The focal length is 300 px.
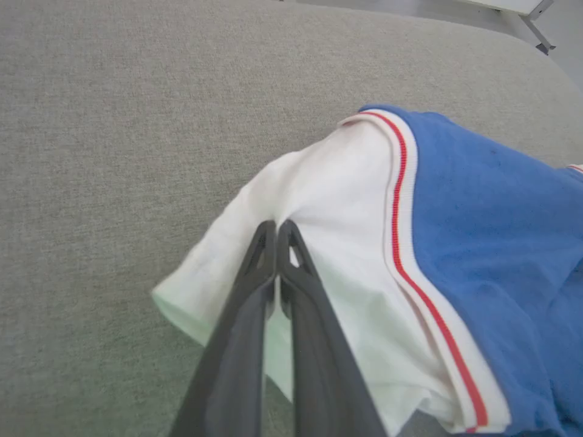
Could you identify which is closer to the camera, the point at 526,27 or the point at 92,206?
the point at 92,206

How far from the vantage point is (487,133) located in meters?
0.250

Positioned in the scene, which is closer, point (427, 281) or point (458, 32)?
point (427, 281)

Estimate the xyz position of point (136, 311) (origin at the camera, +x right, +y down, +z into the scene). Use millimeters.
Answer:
(-63, 38, 116)

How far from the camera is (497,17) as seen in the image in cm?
127.3

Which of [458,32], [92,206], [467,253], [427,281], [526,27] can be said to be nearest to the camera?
[92,206]

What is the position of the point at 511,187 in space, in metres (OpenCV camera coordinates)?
(0.123, -0.018, 0.173)

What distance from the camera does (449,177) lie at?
16.0 cm

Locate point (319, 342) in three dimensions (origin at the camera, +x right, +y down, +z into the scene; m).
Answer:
(0.006, 0.026, 0.064)

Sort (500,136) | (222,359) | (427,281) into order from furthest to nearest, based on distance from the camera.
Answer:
(500,136) > (427,281) > (222,359)

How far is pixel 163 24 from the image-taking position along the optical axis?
7.22 inches

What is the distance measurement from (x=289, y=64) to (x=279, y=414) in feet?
0.682

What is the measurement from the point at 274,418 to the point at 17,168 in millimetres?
154

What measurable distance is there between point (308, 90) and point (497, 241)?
14.8 centimetres

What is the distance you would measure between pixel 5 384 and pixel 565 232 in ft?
0.947

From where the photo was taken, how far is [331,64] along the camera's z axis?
0.222m

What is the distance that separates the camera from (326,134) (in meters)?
0.188

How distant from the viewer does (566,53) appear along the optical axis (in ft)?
4.215

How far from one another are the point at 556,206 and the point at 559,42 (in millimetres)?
1712

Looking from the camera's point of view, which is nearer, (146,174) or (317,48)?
(146,174)

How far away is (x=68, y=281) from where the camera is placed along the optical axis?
0.111m

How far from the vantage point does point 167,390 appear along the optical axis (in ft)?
0.363

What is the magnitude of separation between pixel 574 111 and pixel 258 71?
15.18 inches
